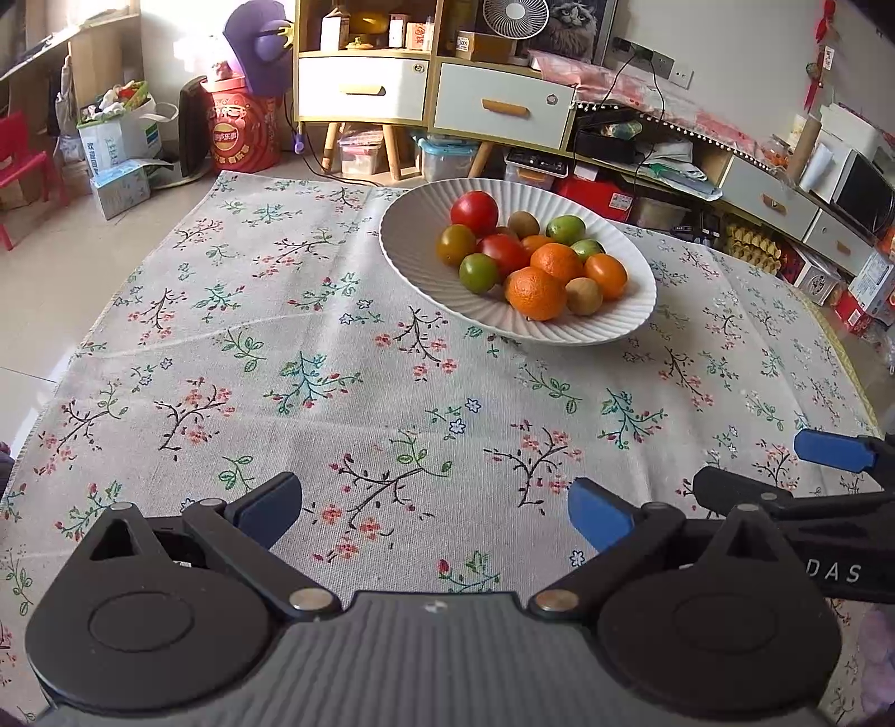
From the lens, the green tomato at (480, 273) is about 267 mm away.
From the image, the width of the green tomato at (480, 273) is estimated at 26 mm.
